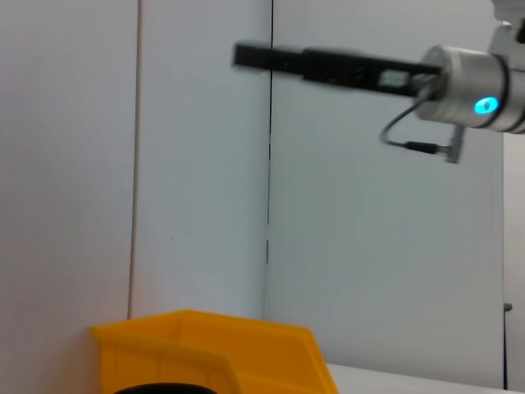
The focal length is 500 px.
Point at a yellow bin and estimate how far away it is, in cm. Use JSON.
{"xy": [168, 344], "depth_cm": 46.3}
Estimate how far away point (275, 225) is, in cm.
94.5
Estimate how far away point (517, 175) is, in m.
2.39
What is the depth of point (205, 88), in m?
0.74
